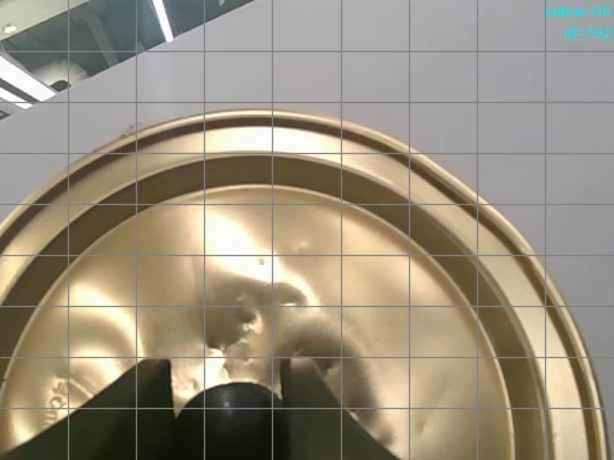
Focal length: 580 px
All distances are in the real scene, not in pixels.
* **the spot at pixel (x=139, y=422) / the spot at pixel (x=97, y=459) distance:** 2 centimeters
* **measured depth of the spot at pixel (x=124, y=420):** 9 centimeters
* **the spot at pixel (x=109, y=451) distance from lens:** 8 centimeters
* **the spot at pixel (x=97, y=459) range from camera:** 8 centimeters
